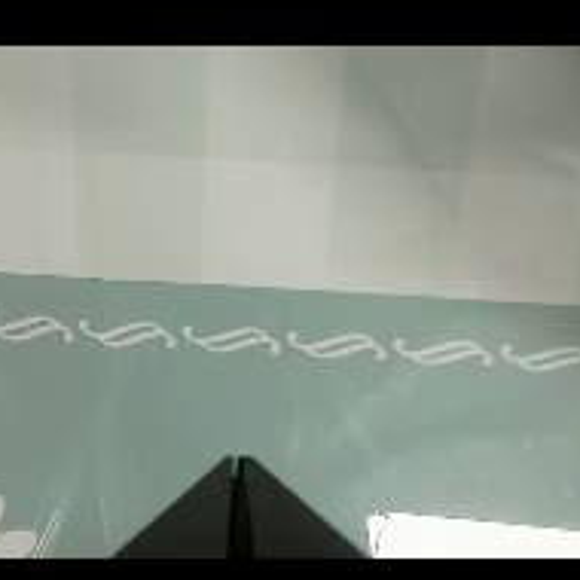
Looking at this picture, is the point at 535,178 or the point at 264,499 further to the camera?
the point at 535,178

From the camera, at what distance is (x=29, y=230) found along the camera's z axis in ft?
0.76

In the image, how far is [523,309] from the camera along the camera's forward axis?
0.814 ft

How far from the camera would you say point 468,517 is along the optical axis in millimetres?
273

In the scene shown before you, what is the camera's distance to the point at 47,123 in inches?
8.73

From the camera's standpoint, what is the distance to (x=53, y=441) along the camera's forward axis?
0.26 meters

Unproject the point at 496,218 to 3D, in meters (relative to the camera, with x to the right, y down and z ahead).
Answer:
(0.066, -0.023, 0.235)

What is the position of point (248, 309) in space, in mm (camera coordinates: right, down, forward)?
(-14, 7, 245)

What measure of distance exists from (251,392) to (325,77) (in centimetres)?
11.0

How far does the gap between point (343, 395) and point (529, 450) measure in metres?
0.07

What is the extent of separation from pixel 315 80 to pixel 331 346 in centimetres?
8.9

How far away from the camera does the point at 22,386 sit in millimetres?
252

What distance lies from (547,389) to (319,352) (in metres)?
0.08

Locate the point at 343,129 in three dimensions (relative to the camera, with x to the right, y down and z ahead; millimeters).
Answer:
(16, -50, 227)

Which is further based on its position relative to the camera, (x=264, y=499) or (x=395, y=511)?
(x=395, y=511)

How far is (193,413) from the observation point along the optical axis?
257mm

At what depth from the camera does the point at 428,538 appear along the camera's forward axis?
27.5cm

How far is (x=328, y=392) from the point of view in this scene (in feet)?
0.84

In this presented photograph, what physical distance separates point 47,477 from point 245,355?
0.308 feet

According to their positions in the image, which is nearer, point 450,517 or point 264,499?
point 264,499

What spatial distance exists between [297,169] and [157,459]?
12.1 cm
